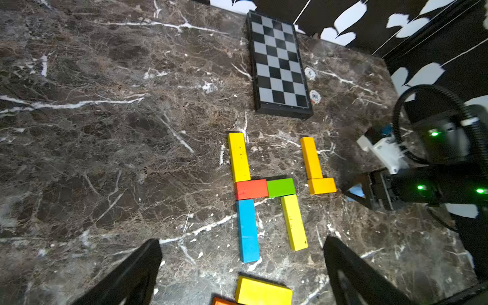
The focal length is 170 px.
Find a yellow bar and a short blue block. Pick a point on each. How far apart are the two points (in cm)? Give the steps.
Yellow bar: pixel (241, 174), depth ≈ 31.4 cm
Short blue block: pixel (246, 215), depth ≈ 29.2 cm
Difference across the image ≈ 6.3 cm
Depth difference = 31.4 - 29.2 = 2.2 cm
Distance = √(difference across the image² + depth difference²) = √(6.3² + 2.2²) = 6.7 cm
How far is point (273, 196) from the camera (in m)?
0.321
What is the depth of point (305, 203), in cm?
35.4
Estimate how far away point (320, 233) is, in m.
0.344
